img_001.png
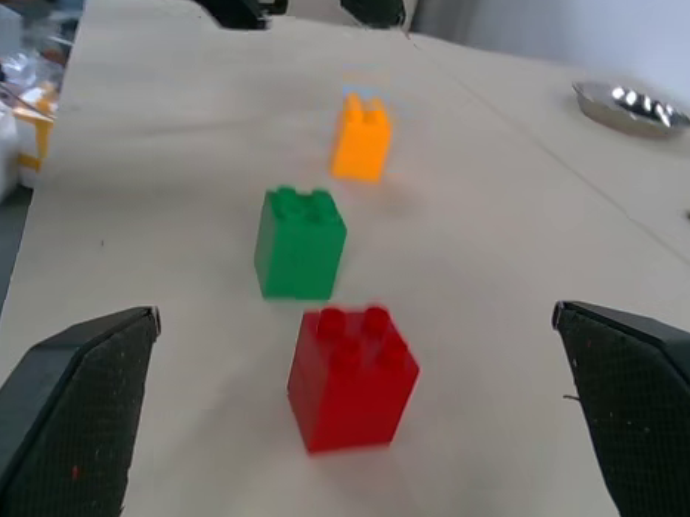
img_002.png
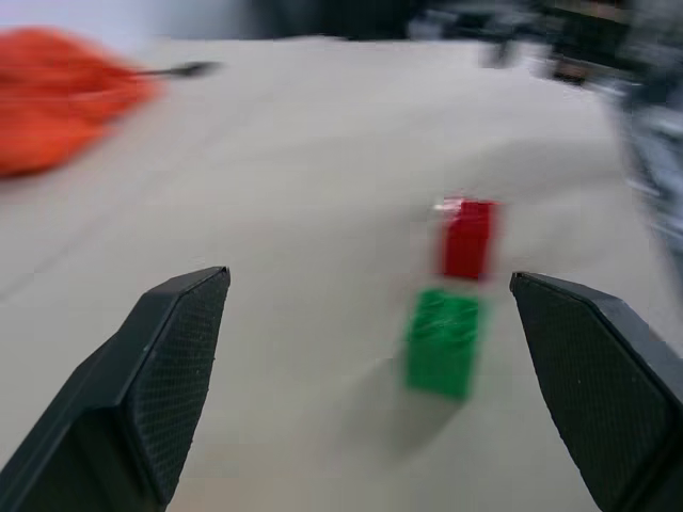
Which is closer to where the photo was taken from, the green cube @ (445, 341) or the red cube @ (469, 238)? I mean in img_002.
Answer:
green cube
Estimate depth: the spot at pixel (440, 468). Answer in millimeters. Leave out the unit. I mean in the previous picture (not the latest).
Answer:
199
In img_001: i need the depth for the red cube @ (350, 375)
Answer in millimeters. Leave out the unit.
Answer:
177
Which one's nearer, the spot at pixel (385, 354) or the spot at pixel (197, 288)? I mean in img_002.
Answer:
spot at pixel (197, 288)
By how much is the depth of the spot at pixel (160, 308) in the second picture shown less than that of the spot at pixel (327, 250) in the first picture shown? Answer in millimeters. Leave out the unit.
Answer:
181
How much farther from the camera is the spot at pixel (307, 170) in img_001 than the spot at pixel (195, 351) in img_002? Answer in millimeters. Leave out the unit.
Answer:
296
